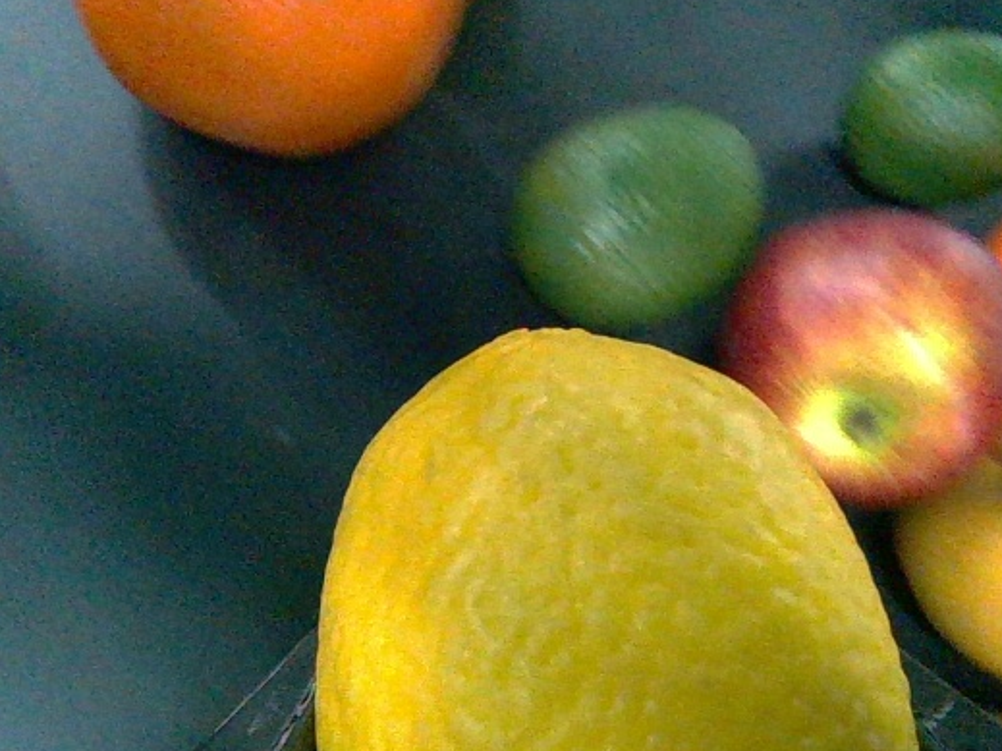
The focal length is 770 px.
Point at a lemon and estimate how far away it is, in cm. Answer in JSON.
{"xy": [611, 634], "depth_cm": 6.3}
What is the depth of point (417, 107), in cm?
22.0
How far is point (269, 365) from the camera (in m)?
0.188
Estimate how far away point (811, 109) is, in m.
0.263
